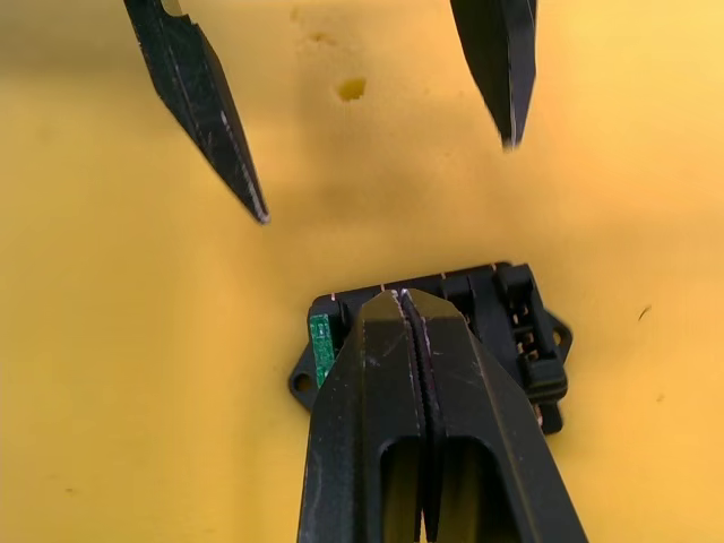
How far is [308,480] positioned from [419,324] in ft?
0.104

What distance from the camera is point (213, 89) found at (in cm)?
11.0

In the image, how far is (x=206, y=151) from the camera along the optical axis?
0.110 metres

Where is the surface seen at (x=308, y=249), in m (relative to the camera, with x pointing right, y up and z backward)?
(-0.018, 0.006, -0.148)

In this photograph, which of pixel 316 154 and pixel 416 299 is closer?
pixel 416 299

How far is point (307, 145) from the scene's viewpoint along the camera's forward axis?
0.552 feet

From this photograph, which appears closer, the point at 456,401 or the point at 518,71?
the point at 456,401

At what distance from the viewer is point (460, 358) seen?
69mm

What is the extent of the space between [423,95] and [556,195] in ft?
0.218

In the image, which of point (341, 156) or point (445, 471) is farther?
point (341, 156)

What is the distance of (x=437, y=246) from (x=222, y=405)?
8.3 centimetres

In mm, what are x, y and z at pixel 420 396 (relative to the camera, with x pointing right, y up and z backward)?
(8, -18, -62)

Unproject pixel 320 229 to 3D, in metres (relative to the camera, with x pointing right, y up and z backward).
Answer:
(-0.014, 0.014, -0.152)

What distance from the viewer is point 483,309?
0.126 m

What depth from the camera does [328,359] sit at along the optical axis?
0.394 feet

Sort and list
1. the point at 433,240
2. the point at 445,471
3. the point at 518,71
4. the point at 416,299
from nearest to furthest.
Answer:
the point at 445,471, the point at 416,299, the point at 518,71, the point at 433,240

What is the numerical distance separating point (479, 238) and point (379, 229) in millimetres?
34

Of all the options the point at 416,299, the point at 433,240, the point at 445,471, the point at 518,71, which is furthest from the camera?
the point at 433,240

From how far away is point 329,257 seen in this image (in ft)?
0.480

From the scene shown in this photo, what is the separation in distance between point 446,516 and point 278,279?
3.73 inches

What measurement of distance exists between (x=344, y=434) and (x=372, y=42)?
182 mm

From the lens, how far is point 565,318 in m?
0.138

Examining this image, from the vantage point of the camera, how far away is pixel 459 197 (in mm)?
157
